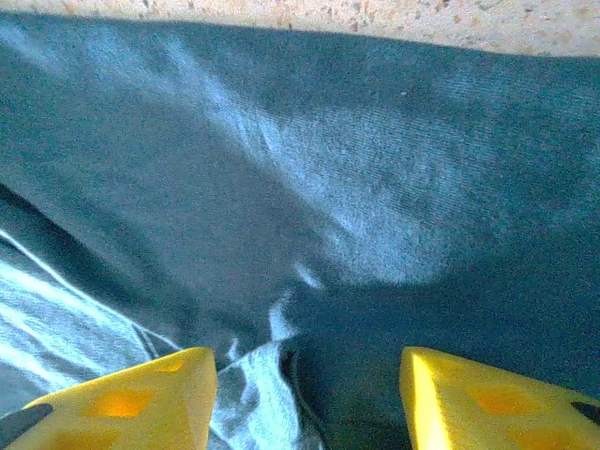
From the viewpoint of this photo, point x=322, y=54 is 113 millimetres away.
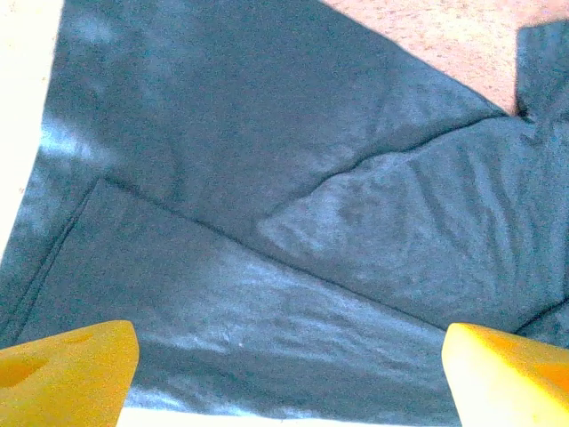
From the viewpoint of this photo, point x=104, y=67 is 203 millimetres away.
